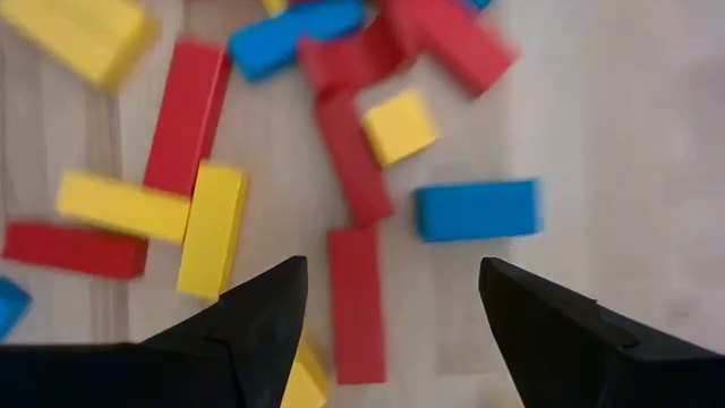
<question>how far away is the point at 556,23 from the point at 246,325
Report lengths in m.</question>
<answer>0.242 metres</answer>
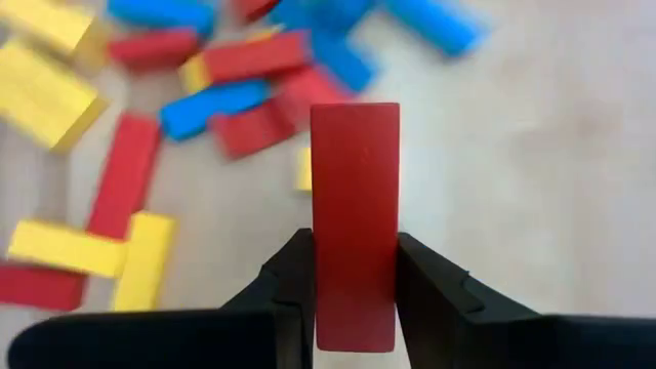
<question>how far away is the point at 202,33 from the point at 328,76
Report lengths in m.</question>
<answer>0.100 metres</answer>
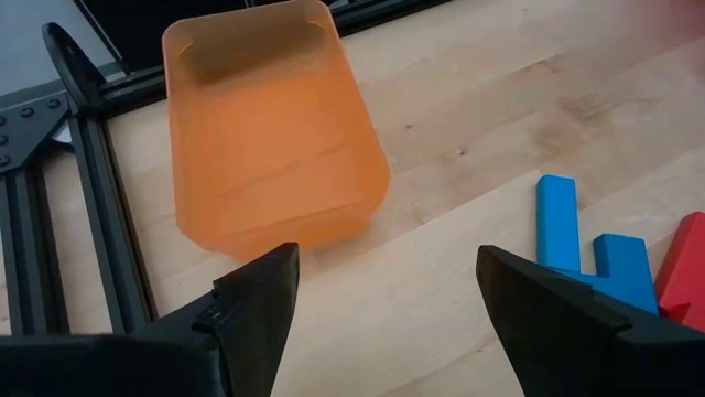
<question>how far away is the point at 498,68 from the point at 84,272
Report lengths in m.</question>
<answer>0.390 metres</answer>
